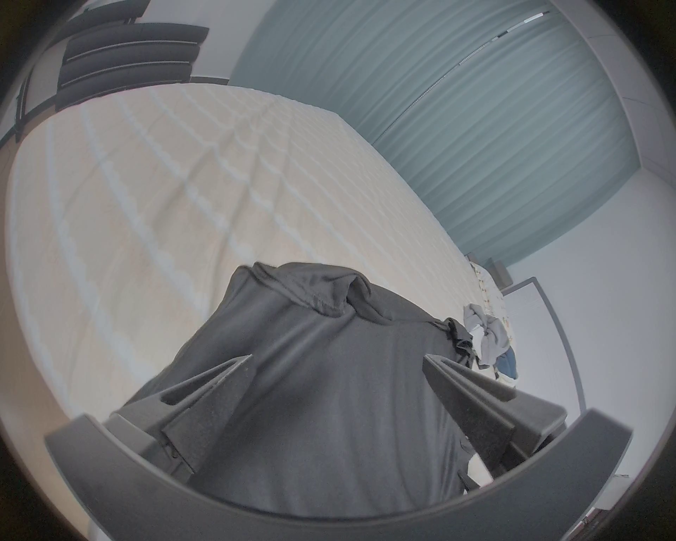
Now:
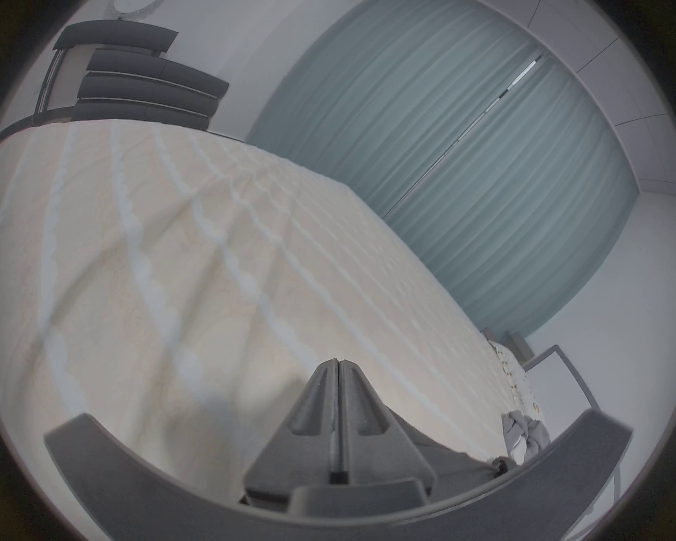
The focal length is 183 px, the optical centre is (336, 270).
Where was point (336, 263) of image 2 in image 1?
[323, 166]
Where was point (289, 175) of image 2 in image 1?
[285, 109]
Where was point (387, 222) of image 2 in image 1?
[379, 146]
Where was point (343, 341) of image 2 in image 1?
[326, 201]
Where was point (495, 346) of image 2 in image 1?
[475, 266]
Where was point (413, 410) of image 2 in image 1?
[370, 246]
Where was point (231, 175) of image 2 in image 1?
[247, 115]
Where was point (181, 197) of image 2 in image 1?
[227, 130]
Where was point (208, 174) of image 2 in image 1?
[234, 116]
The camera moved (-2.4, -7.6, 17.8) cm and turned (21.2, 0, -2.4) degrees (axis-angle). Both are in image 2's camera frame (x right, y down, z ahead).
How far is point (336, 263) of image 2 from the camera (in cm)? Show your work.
Match in image 1: (323, 166)
Lens distortion: too large to triangulate
Depth by eye ≈ 28.9 cm
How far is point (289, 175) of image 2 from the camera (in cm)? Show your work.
Match in image 1: (285, 109)
Lens distortion: too large to triangulate
Depth by eye ≈ 46.1 cm
